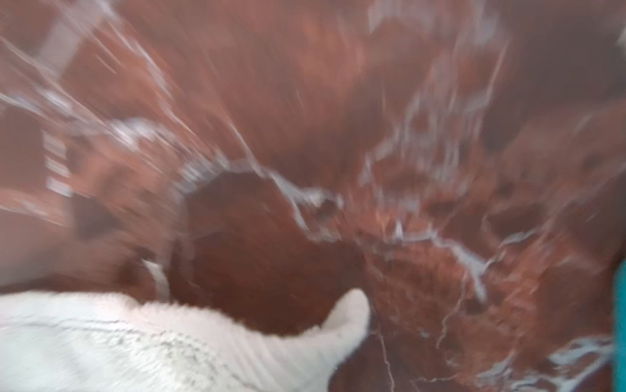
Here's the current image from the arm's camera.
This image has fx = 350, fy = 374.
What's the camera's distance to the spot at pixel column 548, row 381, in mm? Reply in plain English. It's 180 mm away.
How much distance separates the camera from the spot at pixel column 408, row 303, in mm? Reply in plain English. Maybe 176 mm.
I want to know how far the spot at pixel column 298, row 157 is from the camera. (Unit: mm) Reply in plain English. Depth: 172 mm.
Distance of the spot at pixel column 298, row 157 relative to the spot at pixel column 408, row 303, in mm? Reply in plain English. Around 84 mm, point to point.
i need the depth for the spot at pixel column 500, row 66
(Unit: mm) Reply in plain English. The camera is 176 mm from the spot at pixel column 500, row 66.
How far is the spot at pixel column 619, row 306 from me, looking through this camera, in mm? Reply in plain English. Looks like 173 mm.
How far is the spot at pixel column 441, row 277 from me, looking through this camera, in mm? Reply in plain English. It's 176 mm away.
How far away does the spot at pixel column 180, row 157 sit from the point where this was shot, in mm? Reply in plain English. Roughly 168 mm from the viewpoint.
